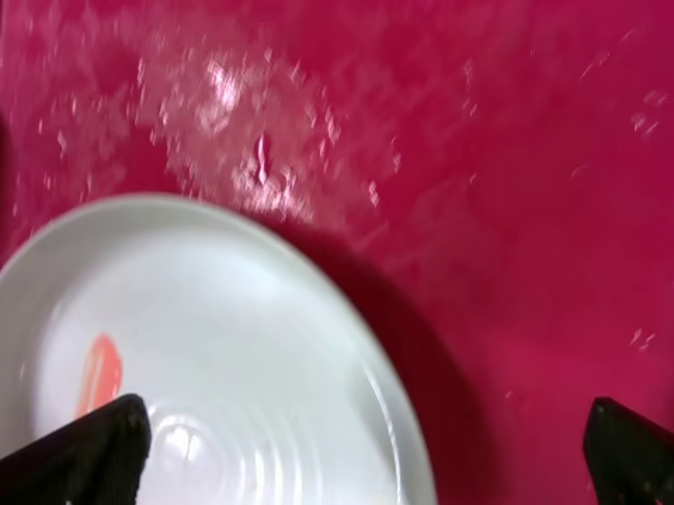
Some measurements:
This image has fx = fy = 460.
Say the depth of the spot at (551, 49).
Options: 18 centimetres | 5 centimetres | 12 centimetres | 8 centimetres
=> 12 centimetres
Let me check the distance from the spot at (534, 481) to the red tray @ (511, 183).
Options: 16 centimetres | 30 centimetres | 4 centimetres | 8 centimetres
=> 8 centimetres
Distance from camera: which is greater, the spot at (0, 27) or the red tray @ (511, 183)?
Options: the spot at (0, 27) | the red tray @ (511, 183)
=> the spot at (0, 27)
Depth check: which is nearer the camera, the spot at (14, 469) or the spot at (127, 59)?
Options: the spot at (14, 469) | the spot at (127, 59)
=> the spot at (14, 469)
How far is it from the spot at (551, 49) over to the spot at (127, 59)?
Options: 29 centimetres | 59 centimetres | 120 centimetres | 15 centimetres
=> 15 centimetres
